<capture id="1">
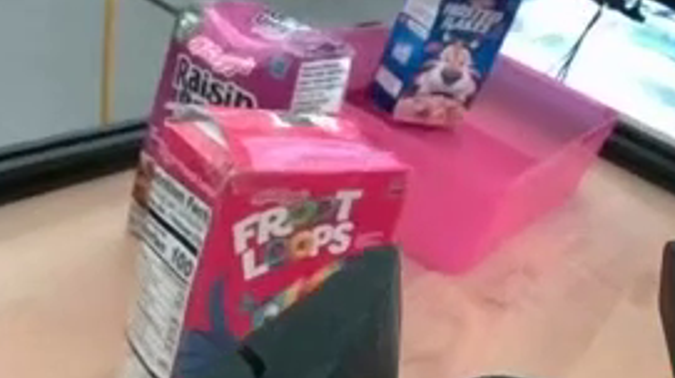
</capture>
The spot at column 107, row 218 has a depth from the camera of 0.42 m.
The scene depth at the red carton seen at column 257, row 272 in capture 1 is 0.26 m.
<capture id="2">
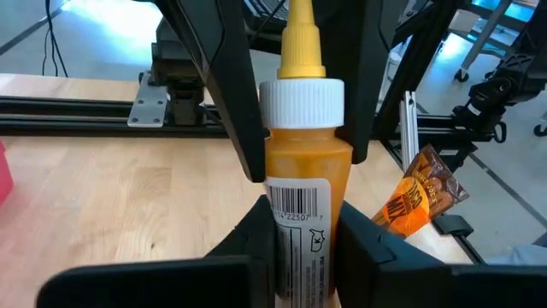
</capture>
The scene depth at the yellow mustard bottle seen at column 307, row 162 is 0.08 m.
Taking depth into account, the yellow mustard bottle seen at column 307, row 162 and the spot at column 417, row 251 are 0.03 m apart.
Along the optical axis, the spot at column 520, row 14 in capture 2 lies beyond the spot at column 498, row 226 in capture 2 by 1.50 m.
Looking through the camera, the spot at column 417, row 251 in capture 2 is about 0.06 m away.
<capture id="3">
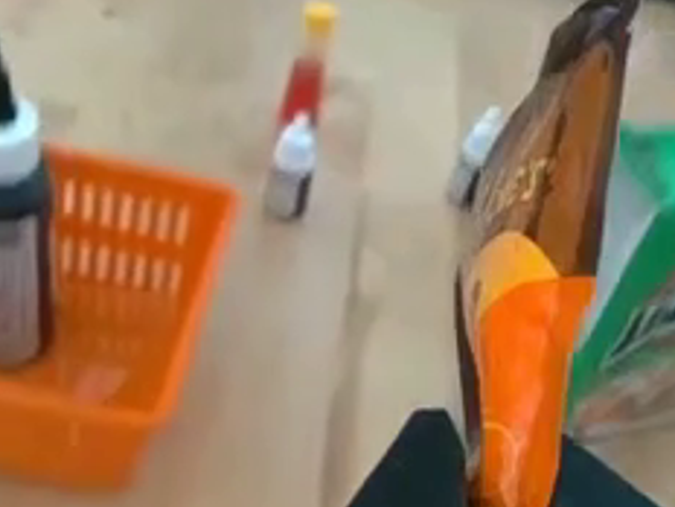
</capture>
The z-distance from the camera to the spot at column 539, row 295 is 0.09 m.
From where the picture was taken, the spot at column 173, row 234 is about 0.36 m away.
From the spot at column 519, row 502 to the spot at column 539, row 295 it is 0.02 m.
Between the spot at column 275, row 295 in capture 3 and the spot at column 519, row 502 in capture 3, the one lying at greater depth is the spot at column 275, row 295 in capture 3.
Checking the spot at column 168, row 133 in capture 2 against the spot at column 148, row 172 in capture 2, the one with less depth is the spot at column 148, row 172 in capture 2.
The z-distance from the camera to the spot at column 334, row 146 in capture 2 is 0.08 m.
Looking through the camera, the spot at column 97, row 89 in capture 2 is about 0.50 m away.
